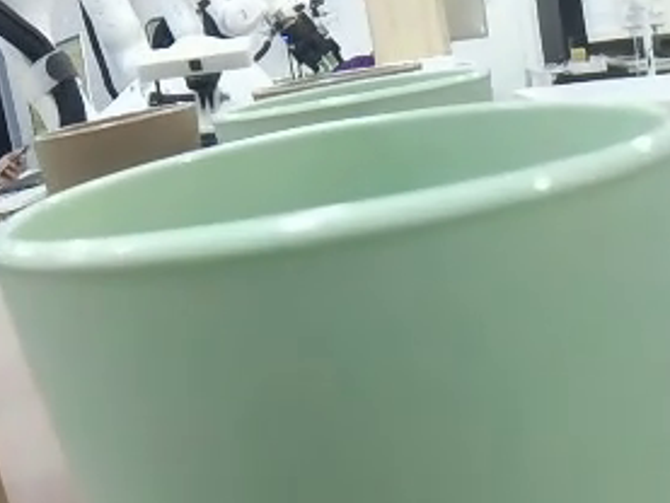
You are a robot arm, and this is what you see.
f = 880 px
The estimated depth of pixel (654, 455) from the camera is 0.07 metres.
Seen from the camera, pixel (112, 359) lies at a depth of 0.07 metres.
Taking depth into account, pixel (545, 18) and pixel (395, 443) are 5.92 metres apart.
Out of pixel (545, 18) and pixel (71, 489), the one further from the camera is pixel (545, 18).
